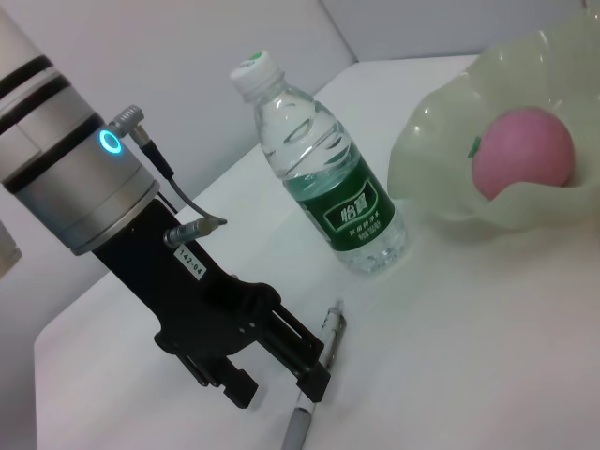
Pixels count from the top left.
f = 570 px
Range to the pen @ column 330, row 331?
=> 15.7 in.
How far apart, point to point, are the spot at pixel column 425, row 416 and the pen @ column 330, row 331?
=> 4.1 in.
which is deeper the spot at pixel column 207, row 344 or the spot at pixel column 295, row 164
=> The spot at pixel column 295, row 164.
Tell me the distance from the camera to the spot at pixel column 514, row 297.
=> 13.3 in.
